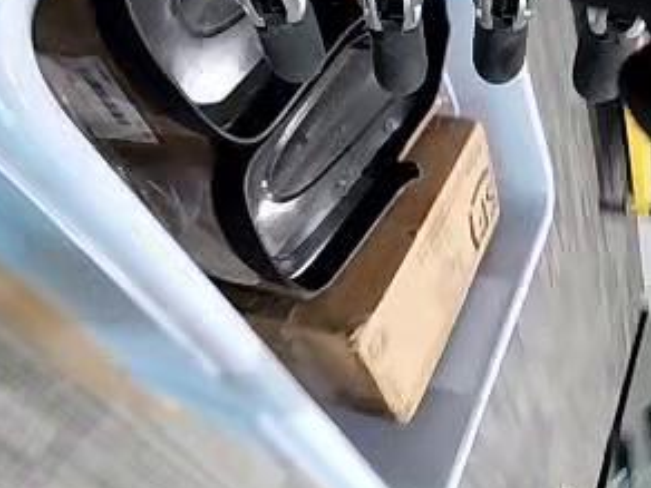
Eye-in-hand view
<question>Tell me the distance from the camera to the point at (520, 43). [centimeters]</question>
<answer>17.0</answer>
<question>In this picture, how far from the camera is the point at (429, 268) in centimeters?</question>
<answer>56.8</answer>
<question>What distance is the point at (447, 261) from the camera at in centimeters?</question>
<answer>59.3</answer>
